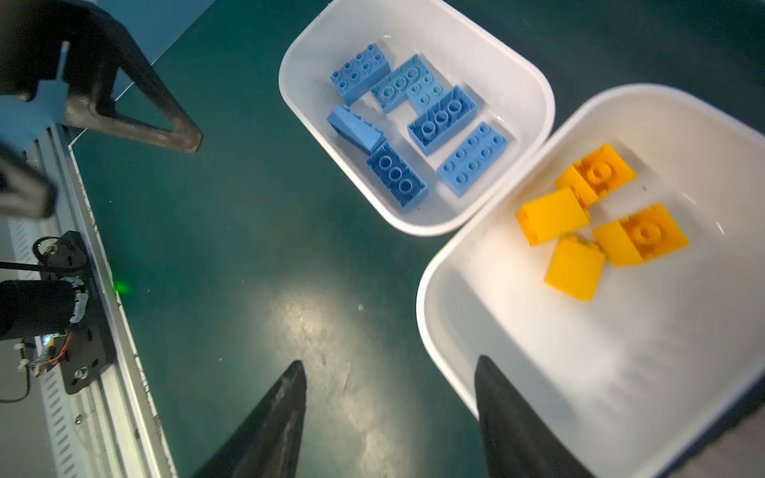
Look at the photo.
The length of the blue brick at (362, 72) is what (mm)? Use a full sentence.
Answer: From one end to the other, the blue brick at (362, 72) is roughly 63 mm.
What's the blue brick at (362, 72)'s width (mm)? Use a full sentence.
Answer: To fit around the blue brick at (362, 72), the fingers should spread 38 mm.
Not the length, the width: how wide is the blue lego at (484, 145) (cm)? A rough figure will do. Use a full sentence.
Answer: To grasp the blue lego at (484, 145), the gripper must open about 3 cm.
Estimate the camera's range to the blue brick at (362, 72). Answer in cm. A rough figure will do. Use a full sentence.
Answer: The blue brick at (362, 72) appears at a camera distance of 30 cm.
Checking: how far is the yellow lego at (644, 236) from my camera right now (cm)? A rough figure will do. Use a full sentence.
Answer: The camera sees the yellow lego at (644, 236) at a depth of 19 cm.
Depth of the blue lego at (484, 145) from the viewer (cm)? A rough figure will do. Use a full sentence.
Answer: The blue lego at (484, 145) sits 25 cm from the camera.
